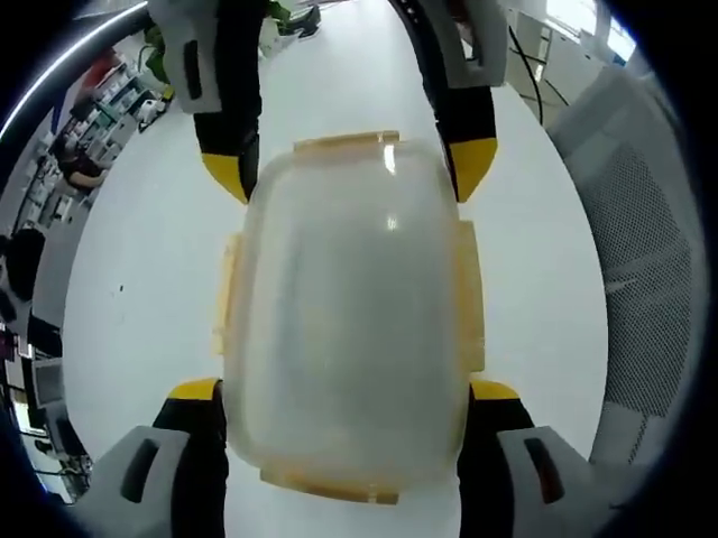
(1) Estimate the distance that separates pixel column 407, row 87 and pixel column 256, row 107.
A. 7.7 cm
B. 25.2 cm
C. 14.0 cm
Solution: B.
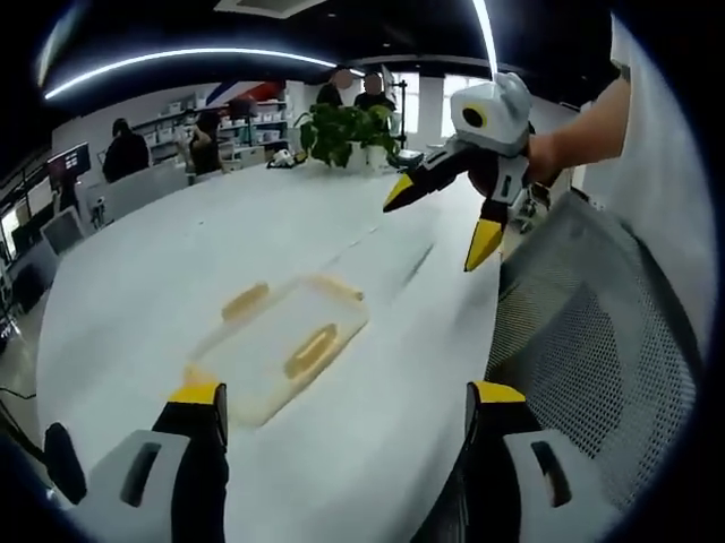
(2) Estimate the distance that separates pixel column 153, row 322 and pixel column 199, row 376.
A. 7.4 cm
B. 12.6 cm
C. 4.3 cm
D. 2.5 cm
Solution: B.
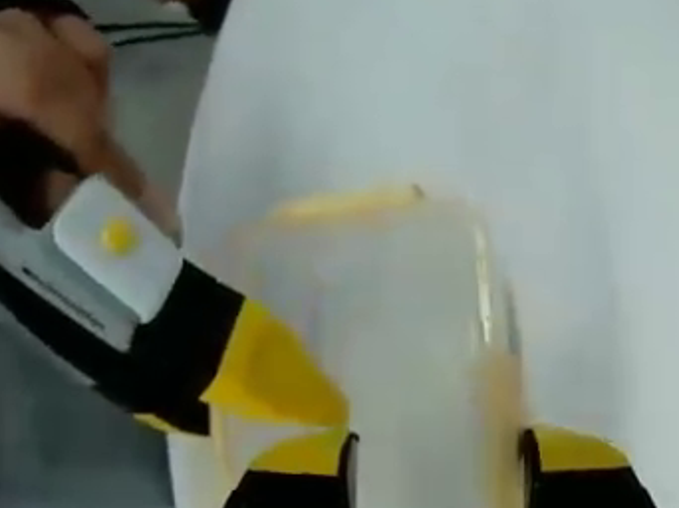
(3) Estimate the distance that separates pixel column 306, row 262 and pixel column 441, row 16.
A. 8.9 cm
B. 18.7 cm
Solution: B.
